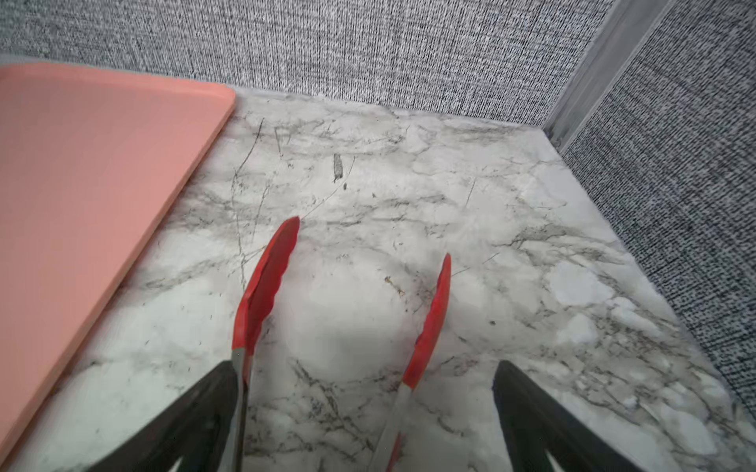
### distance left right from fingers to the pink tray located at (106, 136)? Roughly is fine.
Left by 256 millimeters.

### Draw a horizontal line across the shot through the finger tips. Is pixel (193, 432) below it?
Yes.

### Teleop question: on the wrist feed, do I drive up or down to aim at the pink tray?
Up.

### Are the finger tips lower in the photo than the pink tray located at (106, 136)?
Yes.

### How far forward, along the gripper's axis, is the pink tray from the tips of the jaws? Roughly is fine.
~214 millimeters.

